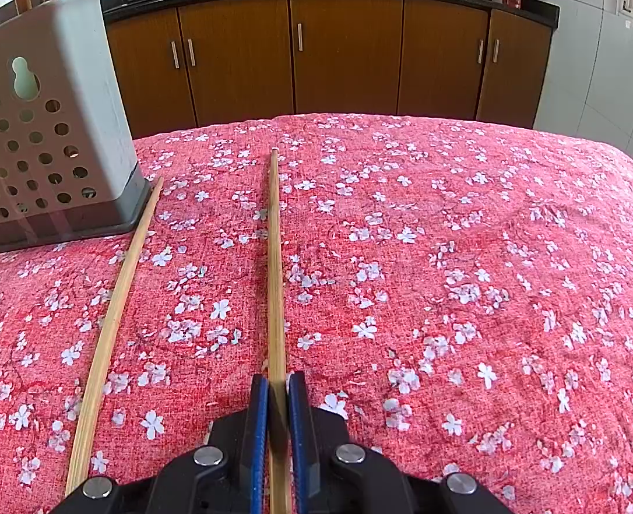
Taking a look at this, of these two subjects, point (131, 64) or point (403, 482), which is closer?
point (403, 482)

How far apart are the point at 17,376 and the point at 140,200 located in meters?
0.135

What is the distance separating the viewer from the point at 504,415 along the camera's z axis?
117 millimetres

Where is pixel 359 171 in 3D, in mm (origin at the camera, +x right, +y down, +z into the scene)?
(31, -59, 245)

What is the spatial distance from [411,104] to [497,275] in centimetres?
140.6

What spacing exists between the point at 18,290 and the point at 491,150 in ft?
1.246

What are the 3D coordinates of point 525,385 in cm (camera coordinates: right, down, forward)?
(9.0, 5.1, 12.6)

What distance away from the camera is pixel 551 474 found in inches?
3.81

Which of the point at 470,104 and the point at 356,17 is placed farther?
the point at 470,104

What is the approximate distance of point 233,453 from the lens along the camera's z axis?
76 millimetres

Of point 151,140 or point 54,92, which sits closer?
point 54,92

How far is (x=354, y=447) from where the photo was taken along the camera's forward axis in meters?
0.077

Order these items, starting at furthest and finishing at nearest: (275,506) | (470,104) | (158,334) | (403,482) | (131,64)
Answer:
(470,104) → (131,64) → (158,334) → (275,506) → (403,482)

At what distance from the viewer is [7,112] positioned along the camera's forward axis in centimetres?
12.5

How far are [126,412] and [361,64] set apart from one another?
4.607ft

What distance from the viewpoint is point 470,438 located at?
0.365ft

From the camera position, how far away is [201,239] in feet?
0.619

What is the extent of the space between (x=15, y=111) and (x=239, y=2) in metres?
1.193

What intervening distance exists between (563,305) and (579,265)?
0.049m

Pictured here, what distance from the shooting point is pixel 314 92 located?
1.300 metres

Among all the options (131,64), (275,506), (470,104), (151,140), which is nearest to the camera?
(275,506)

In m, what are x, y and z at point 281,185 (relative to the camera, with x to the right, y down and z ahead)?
(-0.022, -0.046, 0.228)

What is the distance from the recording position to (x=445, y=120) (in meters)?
0.335
